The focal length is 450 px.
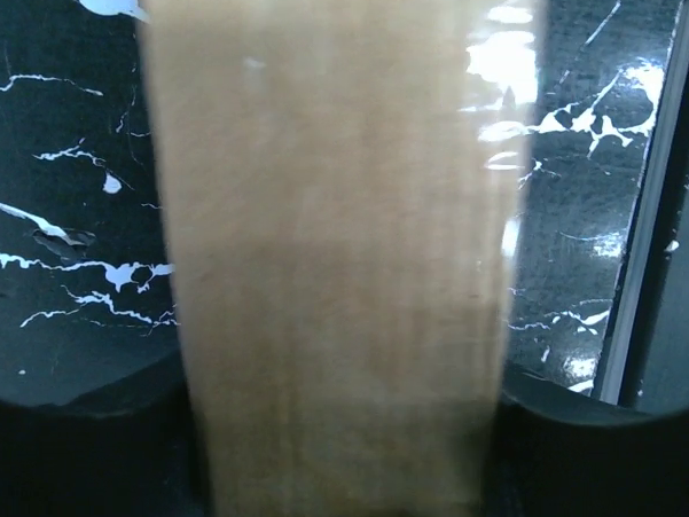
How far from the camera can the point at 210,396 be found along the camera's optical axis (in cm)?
7.3

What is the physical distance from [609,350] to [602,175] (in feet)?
0.26

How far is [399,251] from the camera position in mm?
67

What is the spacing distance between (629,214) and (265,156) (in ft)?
0.56

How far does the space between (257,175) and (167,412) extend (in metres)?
0.04

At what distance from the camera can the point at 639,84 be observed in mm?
164

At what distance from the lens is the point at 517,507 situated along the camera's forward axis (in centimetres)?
6.9

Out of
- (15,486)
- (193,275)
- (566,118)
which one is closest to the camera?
(15,486)

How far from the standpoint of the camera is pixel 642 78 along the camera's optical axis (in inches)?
6.44

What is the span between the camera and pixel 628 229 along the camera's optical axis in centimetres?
18.1

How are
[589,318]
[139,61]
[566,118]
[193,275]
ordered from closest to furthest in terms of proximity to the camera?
[193,275], [139,61], [566,118], [589,318]

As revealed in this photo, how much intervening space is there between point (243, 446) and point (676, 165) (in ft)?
0.64

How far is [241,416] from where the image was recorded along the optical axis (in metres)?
0.07

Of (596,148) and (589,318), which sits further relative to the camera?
(589,318)

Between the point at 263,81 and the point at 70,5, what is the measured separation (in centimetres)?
11.1

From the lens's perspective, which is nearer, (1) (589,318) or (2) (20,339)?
(2) (20,339)

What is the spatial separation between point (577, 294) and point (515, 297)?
0.094 feet

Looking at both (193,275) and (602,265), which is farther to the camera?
(602,265)

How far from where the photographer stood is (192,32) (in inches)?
2.34

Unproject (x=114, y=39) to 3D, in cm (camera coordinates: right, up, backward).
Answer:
(-7.0, 6.6, -13.6)

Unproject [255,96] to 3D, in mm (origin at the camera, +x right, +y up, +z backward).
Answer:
(-12, 22, -61)

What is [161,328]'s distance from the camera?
163 millimetres

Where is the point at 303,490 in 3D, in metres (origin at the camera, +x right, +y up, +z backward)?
(-0.007, -0.041, -0.078)
